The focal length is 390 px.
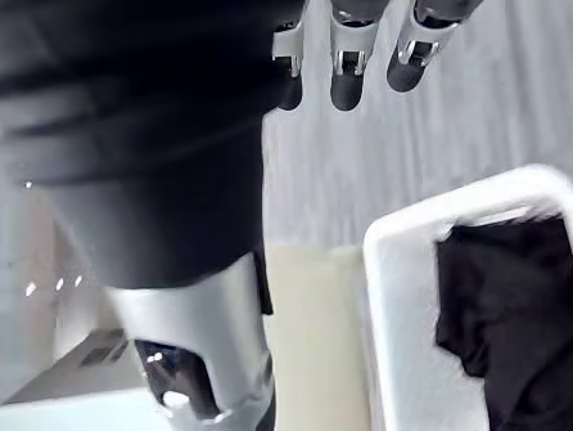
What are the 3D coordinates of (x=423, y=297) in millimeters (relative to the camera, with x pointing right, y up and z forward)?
(140, -84, 402)

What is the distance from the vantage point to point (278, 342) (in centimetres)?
43.4

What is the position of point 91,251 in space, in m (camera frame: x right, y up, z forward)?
(-0.030, -0.006, 0.061)

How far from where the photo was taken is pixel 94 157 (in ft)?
0.171

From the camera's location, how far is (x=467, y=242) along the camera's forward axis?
1.012ft

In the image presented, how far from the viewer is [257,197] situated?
6.9 cm

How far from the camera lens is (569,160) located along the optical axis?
73.1 centimetres

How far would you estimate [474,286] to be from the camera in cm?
30.6

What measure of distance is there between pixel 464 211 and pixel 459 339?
118 mm

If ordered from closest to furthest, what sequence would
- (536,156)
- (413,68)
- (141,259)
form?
(141,259) < (413,68) < (536,156)

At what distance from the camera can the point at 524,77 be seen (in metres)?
0.815

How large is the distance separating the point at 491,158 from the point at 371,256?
2.204ft

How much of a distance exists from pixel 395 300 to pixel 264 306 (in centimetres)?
34.7

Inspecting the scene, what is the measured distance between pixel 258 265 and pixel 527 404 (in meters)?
0.287

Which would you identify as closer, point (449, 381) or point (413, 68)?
point (413, 68)

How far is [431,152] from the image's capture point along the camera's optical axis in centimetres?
113.7

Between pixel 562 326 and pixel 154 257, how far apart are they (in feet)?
0.916

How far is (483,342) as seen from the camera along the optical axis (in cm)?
30.8

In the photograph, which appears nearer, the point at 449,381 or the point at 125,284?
the point at 125,284

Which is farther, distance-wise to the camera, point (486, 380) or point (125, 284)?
point (486, 380)

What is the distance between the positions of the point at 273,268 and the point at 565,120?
26.31 inches

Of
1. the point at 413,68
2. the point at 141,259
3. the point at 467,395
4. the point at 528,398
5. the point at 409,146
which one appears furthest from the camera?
the point at 409,146

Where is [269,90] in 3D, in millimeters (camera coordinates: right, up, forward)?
(-3, 20, 61)
